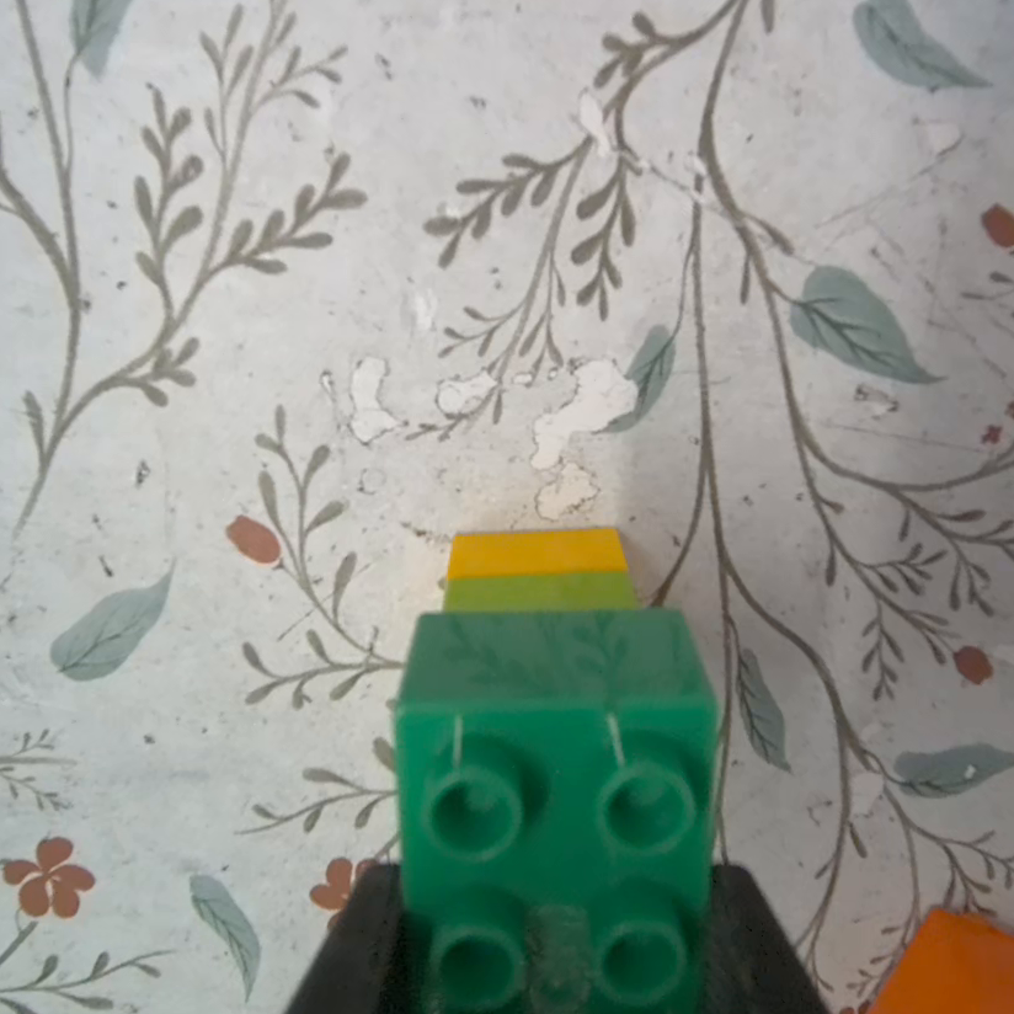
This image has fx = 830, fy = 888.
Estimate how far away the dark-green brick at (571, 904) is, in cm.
8.3
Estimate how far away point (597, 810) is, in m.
0.078
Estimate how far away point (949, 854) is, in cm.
18.6
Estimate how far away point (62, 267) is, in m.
0.145
